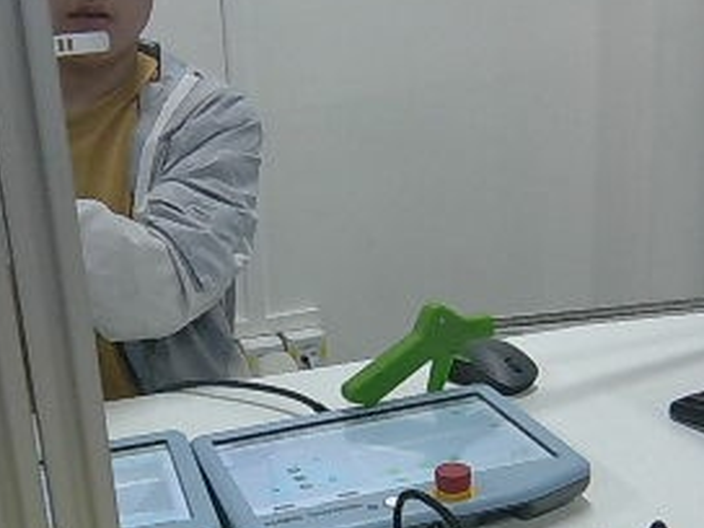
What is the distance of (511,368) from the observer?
4.057 ft

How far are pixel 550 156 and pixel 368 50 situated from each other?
485mm

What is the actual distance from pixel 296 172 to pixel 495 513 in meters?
1.700

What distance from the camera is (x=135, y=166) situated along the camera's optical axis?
4.416 feet

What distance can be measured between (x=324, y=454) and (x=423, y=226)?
5.518ft

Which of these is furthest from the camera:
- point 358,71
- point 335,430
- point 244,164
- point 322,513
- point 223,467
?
point 358,71

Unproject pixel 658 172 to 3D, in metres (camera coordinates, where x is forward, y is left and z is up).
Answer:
(2.524, -0.611, 0.179)

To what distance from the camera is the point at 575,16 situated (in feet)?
8.821

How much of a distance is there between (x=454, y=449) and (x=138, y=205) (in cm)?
48.7

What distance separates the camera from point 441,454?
1.026 m

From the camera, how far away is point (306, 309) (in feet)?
8.687

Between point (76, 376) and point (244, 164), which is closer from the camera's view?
point (76, 376)

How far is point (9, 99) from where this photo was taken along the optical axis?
481mm

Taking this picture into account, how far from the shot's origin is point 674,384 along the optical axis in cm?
122.2

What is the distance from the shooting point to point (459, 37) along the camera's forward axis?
2618 mm

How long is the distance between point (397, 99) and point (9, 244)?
215.3 centimetres

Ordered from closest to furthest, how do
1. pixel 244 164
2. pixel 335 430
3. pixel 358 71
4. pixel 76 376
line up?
1. pixel 76 376
2. pixel 335 430
3. pixel 244 164
4. pixel 358 71

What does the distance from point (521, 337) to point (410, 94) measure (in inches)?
51.22

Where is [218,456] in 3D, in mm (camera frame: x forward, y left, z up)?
(1028, 115, -166)

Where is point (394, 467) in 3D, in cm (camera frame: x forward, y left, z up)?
(100.6, -3.6, -17.0)

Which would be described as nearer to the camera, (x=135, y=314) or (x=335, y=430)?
(x=335, y=430)

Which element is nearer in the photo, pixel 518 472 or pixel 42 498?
pixel 42 498

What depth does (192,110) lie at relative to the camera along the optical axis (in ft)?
4.520
